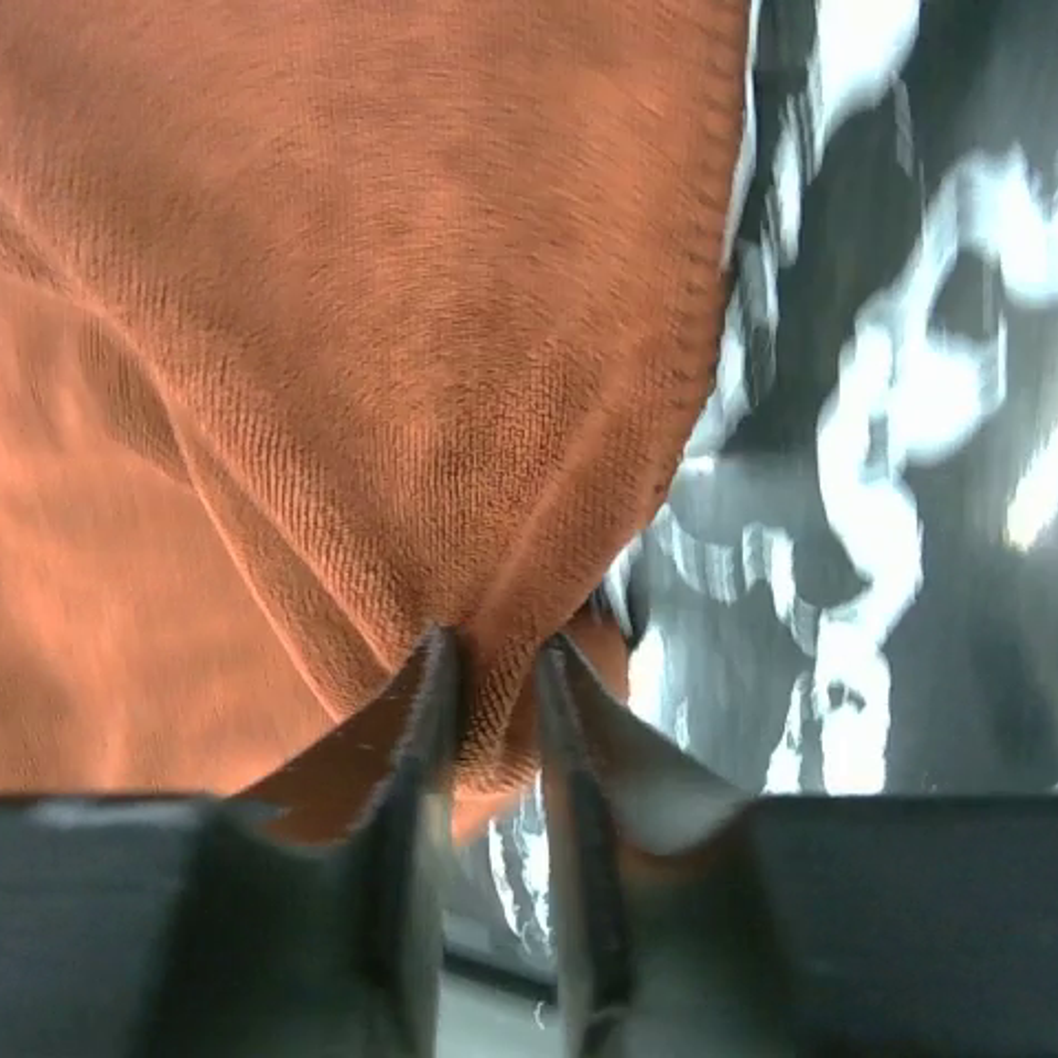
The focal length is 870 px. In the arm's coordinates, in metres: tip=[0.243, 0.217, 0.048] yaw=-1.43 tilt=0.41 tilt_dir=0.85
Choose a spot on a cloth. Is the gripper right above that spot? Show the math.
Cloth: pixel (342, 397)
Where the gripper would land: (494, 650)
Offset right in the picture ≈ -0.031 m
Offset up in the picture ≈ 0.037 m
Picture right, in the arm's axes = (cos(yaw), sin(yaw)) = (cos(-1.43), sin(-1.43)) = (0.140, -0.990)
Picture up, in the arm's axes = (-sin(yaw), cos(yaw)) = (0.990, 0.140)
Move = offset right × picture right + offset up × picture up = -0.031 × (0.140, -0.990) + 0.037 × (0.990, 0.140) = (0.032, 0.036) m
Goal = tip + move = (0.243, 0.217) + (0.032, 0.036) = (0.275, 0.253) m
Length of the move = √(0.032² + 0.036²) = 0.048 m
Lined up (within 0.02 m)? 0.048 ≥ 0.02, so no
